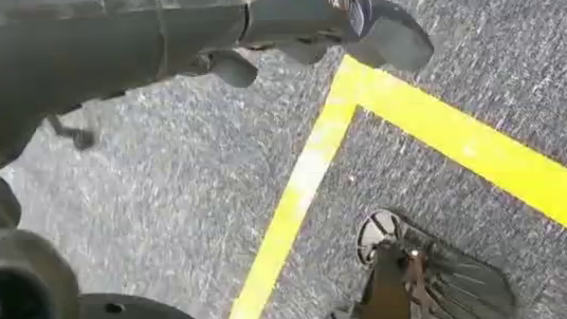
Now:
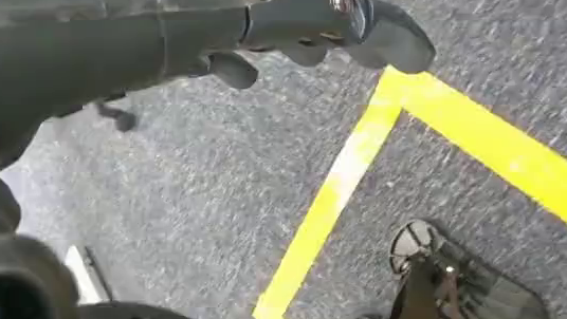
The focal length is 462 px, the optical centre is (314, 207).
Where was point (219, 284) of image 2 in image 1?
[192, 295]
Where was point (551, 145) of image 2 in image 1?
[498, 127]
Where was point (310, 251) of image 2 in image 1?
[280, 252]
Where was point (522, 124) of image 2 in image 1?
[469, 109]
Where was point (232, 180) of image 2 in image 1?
[197, 189]
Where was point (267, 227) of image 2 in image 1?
[235, 232]
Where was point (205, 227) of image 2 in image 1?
[174, 239]
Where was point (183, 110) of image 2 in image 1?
[142, 124]
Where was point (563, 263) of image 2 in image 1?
[519, 237]
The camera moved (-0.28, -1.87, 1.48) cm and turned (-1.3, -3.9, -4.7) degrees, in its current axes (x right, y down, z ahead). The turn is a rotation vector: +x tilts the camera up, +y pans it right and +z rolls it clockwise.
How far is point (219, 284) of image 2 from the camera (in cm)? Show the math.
Same point in image 1: (192, 295)
Lens distortion: small
Corrected for the turn = (192, 295) rotated by (1.3, 3.9, 4.7) degrees = (219, 274)
Parallax in y = 274 - 284 = -10 px
Pixels from centre = 274 - 207 = 67 px
Depth = (focal length * move down - pixels from centre * move ahead) / parallax = (462 * (-1.87) - 67 * 1.48) / (-10) = (-863.94 - 99.16) / (-10) = -963.1 / (-10) = 96.3 cm
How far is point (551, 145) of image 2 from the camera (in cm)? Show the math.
Same point in image 1: (498, 127)
Lens distortion: small
Corrected for the turn = (498, 127) rotated by (1.3, 3.9, 4.7) degrees = (543, 131)
Parallax in y = 131 - 145 = -14 px
Pixels from centre = 131 - 207 = -76 px
Depth = (focal length * move down - pixels from centre * move ahead) / parallax = (462 * (-1.87) - (-76) * 1.48) / (-14) = (-863.94 - (-112.48)) / (-14) = -751.46 / (-14) = 53.7 cm
